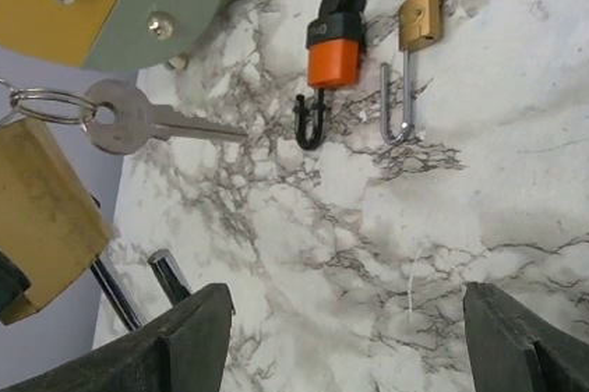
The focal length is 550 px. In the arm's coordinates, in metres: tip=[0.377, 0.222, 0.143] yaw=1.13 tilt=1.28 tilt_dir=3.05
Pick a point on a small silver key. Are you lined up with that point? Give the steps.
Small silver key: at (138, 122)
Where the gripper would land if lowered vertically: (577, 313)
Gap right in the picture ≈ -0.021 m
Gap up in the picture ≈ 0.041 m
Picture right, in the arm's axes = (cos(yaw), sin(yaw)) = (cos(1.13), sin(1.13)) = (0.427, 0.904)
Picture up, in the arm's axes = (-sin(yaw), cos(yaw)) = (-0.904, 0.427)
Move = gap right × picture right + gap up × picture up = -0.021 × (0.427, 0.904) + 0.041 × (-0.904, 0.427) = (-0.046, -0.001) m
Goal = tip + move = (0.377, 0.222) + (-0.046, -0.001) = (0.331, 0.221) m
Distance to move = √((-0.046)² + (-0.001)²) = 0.046 m
Lined up (within 0.02 m)? 0.046 ≥ 0.02, so no
